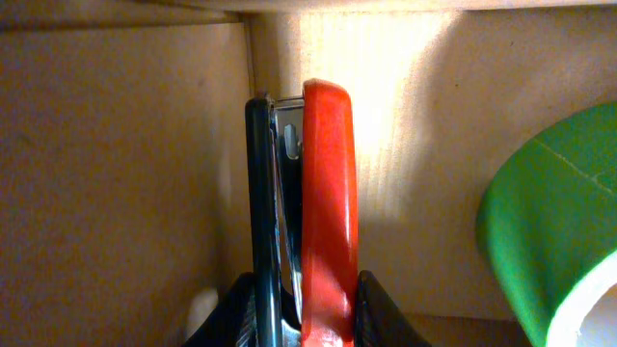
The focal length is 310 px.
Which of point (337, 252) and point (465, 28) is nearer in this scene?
point (337, 252)

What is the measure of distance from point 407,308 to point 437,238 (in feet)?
0.140

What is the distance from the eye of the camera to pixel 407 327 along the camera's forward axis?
0.200 feet

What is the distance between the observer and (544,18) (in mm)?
95

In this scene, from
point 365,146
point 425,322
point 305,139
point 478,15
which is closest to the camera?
point 305,139

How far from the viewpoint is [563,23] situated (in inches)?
3.73

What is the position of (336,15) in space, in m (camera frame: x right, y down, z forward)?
(0.009, -0.051, 0.101)

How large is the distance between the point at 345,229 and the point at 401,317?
2.3 centimetres

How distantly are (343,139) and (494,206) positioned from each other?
7.7 centimetres

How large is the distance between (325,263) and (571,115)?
0.325 feet

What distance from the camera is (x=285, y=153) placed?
8.0cm

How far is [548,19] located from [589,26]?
0.040 ft

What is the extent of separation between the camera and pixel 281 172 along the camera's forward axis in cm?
8.0

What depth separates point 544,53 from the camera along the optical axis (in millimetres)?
99

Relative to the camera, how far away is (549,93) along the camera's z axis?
0.103m

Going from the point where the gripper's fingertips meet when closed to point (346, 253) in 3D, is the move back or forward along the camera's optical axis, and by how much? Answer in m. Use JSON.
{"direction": "back", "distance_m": 0.018}

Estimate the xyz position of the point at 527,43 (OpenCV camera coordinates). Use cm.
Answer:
(6.9, -4.1, 9.8)

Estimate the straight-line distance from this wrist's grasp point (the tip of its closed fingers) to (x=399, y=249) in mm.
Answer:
58

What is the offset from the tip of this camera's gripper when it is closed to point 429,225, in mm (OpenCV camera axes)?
(51, -13, 35)

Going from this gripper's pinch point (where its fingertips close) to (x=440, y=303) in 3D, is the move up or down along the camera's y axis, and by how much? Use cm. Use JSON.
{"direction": "down", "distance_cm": 2.7}

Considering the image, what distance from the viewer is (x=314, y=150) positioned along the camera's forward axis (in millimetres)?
75

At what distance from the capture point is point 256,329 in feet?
0.273

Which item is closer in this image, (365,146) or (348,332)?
(348,332)

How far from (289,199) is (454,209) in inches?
3.08

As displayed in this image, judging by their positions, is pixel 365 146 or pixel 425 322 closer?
pixel 365 146

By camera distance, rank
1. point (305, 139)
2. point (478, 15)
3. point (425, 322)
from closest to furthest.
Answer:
point (305, 139) < point (478, 15) < point (425, 322)

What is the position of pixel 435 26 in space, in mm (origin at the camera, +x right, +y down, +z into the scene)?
(40, -47, 99)
